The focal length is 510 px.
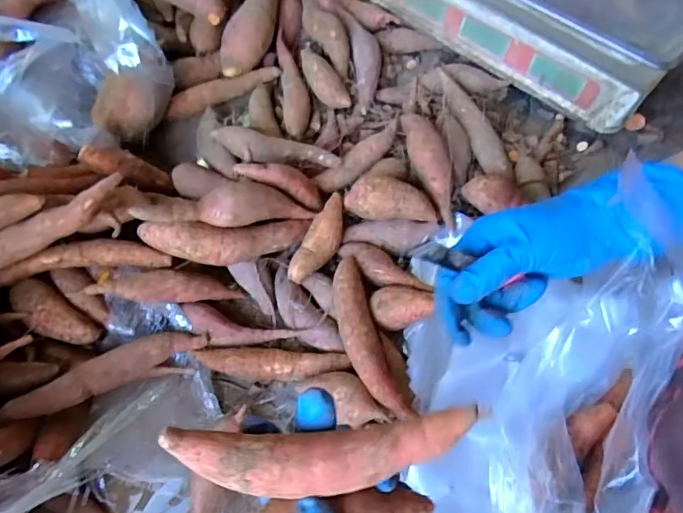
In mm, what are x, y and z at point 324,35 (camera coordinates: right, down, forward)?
(-19, -246, 579)

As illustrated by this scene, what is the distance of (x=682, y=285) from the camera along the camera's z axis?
331mm

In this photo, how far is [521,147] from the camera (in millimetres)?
554

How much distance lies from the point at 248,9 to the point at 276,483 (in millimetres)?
501

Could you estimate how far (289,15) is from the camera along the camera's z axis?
626 millimetres

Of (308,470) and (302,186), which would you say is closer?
(308,470)

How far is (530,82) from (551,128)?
54mm

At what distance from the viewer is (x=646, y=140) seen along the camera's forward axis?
0.555m

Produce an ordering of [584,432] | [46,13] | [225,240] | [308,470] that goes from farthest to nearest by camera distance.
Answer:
[46,13]
[225,240]
[584,432]
[308,470]

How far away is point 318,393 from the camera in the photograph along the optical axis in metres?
0.262

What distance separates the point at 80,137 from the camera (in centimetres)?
46.9

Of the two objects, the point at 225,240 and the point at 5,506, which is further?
the point at 225,240

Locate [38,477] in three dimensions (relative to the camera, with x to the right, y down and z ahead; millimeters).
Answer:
(-208, 151, 345)

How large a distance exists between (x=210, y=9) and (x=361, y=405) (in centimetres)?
43.5

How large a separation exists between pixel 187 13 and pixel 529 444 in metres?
0.559

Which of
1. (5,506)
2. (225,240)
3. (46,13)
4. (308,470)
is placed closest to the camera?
(308,470)

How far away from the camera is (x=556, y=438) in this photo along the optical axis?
1.314ft

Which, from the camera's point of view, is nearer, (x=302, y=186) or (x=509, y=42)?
(x=302, y=186)

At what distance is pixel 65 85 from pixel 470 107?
1.372 feet

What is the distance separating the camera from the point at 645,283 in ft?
1.109

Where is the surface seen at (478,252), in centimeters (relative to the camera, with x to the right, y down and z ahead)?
(9.2, -0.3, 34.6)

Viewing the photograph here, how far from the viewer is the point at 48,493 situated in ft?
1.122

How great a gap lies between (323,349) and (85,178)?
0.948ft
